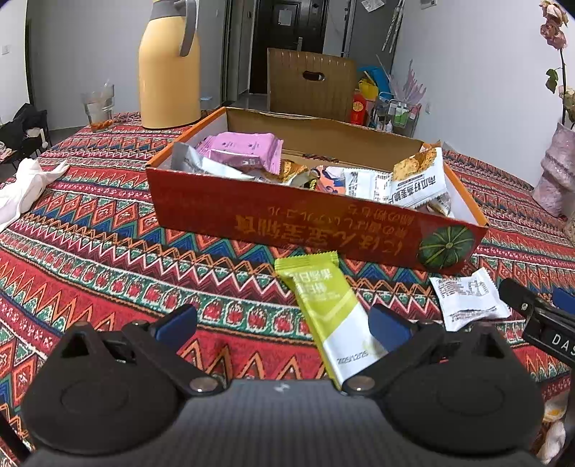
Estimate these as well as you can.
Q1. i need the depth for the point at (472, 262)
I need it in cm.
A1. 26.3cm

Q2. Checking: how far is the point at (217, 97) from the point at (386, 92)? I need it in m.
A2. 2.016m

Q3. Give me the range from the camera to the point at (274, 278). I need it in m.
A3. 0.223m

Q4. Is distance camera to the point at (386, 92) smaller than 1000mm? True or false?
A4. false

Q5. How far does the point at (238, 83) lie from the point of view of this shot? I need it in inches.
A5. 143.2in

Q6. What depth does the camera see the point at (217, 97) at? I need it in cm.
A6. 295.2cm

